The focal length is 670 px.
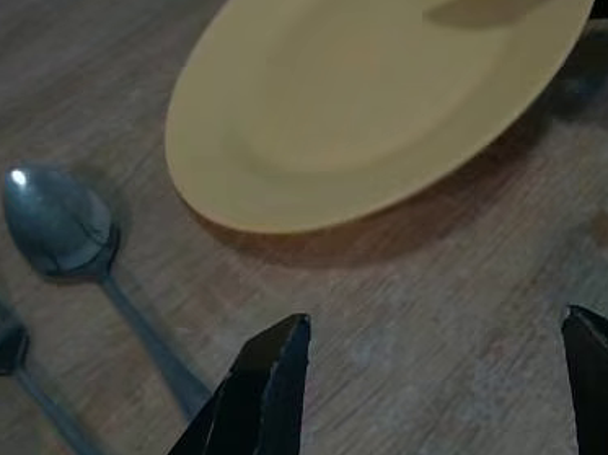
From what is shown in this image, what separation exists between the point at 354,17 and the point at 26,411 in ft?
0.75

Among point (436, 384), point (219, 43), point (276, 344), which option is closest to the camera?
point (276, 344)

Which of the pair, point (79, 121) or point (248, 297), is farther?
point (79, 121)

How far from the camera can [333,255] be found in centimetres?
26.5

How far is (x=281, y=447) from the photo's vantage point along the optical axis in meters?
0.09

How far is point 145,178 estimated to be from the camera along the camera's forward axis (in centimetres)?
32.0

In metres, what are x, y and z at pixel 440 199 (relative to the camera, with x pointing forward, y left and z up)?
(0.268, -0.056, 0.011)

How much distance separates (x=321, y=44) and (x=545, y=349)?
0.619 ft

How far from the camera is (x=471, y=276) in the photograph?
243 mm

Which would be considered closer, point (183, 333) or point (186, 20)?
point (183, 333)

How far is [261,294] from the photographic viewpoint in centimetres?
26.3

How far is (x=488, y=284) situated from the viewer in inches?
9.41

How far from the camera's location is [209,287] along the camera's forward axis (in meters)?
0.27

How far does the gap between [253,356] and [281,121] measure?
0.746 ft

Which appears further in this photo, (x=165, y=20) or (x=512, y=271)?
(x=165, y=20)

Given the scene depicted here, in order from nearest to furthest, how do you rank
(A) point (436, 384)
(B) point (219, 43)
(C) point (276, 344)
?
(C) point (276, 344)
(A) point (436, 384)
(B) point (219, 43)

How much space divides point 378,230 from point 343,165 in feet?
0.11

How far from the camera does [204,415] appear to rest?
8.1cm

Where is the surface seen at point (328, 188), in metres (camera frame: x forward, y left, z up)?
(0.265, -0.010, 0.015)

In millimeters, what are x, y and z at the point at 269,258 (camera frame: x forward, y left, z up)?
(274, 13, -13)

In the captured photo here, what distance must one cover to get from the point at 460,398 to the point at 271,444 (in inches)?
5.92

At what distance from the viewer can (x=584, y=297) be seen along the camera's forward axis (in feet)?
0.74

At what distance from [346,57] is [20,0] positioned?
26.8 cm
